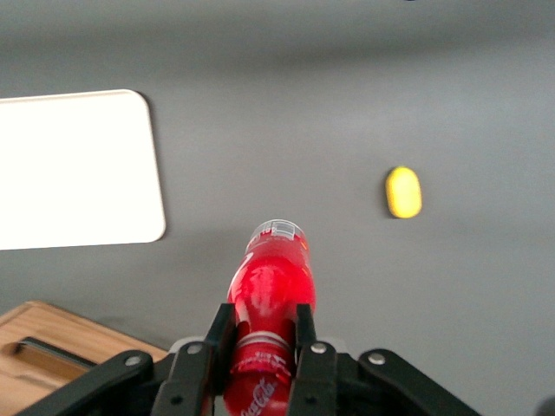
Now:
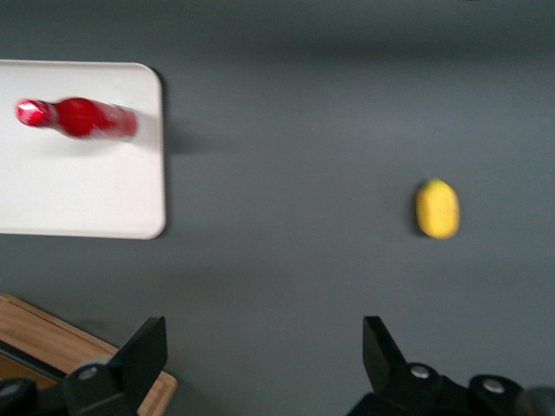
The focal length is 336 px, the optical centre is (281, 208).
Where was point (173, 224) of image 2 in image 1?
[172, 226]
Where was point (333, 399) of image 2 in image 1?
hidden
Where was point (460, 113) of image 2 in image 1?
[418, 103]
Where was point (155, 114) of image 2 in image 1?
[147, 132]
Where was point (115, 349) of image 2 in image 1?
[135, 340]
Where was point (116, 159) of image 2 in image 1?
[117, 175]
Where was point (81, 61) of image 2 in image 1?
[76, 92]
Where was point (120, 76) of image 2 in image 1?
[111, 102]
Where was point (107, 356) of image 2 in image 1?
[129, 346]
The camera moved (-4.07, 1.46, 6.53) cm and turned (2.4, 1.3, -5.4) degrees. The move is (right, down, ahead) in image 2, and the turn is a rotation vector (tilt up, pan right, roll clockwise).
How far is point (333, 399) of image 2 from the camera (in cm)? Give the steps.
Match in image 1: hidden, so can't triangulate
Depth ≈ 59.1 cm
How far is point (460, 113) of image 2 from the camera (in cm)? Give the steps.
Match in image 1: (418, 103)
Lens distortion: small
Without the rotation = (418, 103) rotated by (-2.4, -1.3, 5.4) degrees = (416, 132)
Disparity in x = 416 - 460 = -44 px
Pixels from centre = 416 - 281 = 135 px
Depth = (focal length * move right - pixels from centre * move ahead) / disparity = (336 * (-4.07) - 135 * 6.53) / (-44) = (-1367.52 - 881.55) / (-44) = -2249.07 / (-44) = 51.1 cm
